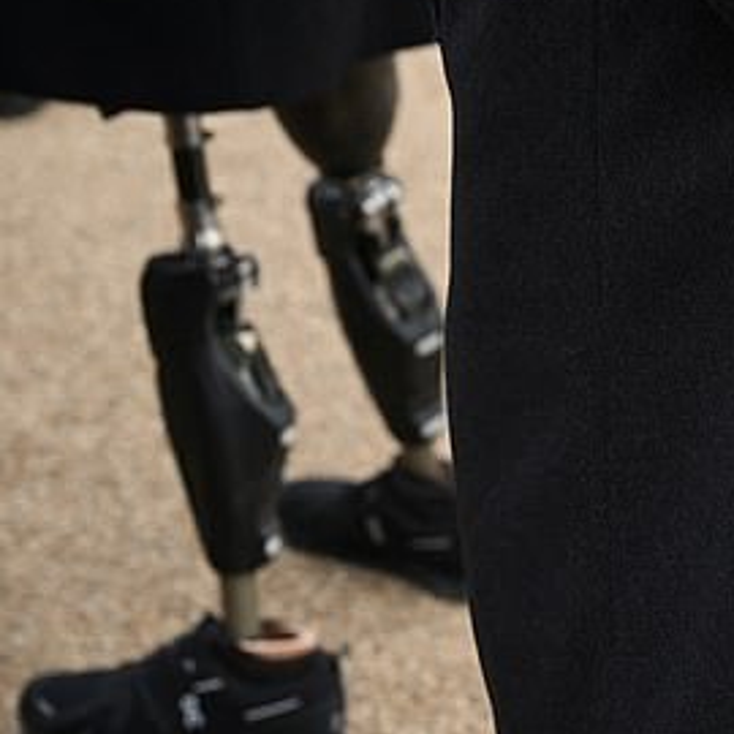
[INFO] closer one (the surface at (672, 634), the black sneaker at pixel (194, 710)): surface at (672, 634)
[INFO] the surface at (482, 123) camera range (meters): 1.86
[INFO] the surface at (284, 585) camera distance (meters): 3.26
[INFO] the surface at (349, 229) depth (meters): 3.04
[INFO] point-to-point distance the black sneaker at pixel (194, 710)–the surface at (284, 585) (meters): 0.37
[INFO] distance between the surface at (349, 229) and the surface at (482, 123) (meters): 1.20
